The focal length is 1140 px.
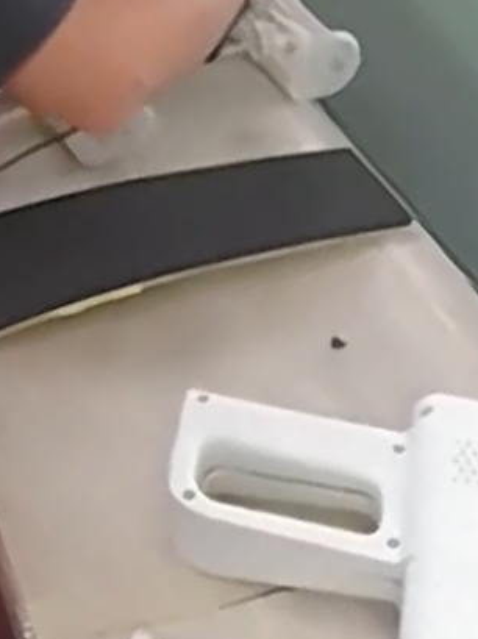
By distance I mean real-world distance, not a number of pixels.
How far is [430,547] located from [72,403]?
0.809ft

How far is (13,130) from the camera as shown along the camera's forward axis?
83.0 cm

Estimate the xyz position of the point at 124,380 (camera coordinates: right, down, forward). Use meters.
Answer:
(-0.070, 0.037, 0.694)

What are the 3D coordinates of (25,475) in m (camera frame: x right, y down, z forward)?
(-0.120, 0.088, 0.637)

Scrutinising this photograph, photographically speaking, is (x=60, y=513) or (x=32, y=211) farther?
(x=32, y=211)

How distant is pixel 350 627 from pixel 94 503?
158 millimetres

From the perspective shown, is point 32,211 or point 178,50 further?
point 32,211

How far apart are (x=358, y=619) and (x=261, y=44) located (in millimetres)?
559

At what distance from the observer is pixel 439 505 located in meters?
0.55

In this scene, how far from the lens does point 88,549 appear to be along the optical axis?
0.60 m

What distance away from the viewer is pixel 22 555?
1.945ft

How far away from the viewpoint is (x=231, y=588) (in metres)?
0.58

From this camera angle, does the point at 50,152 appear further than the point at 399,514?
Yes

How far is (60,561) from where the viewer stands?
0.59 meters

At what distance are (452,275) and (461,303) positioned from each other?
0.03 m

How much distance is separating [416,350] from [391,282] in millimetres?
56

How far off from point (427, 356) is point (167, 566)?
238 millimetres

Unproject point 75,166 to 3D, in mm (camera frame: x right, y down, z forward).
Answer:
(-122, -114, 864)

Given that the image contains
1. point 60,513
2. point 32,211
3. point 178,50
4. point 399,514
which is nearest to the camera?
point 399,514

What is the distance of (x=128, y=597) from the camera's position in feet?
1.89

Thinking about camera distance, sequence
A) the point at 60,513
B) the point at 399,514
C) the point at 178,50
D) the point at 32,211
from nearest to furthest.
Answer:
the point at 399,514, the point at 60,513, the point at 178,50, the point at 32,211

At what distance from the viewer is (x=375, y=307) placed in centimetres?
74.9

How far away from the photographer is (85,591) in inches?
22.88
